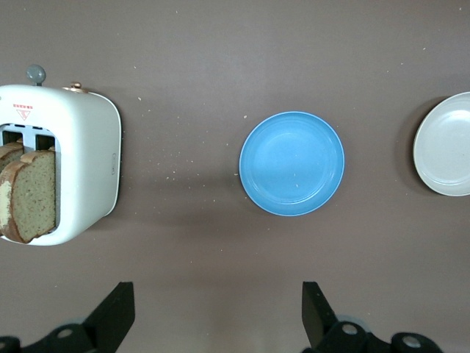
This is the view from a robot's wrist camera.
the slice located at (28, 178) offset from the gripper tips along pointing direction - 17.7 centimetres
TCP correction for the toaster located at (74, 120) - left by 20.8 centimetres, then up by 12.1 centimetres
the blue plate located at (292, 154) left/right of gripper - right
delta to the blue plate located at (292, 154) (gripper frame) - right by 11.6 centimetres, then up by 7.7 centimetres, then forward by 39.4 centimetres
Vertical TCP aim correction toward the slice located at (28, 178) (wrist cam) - up
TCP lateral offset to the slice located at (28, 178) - left by 24.0 centimetres
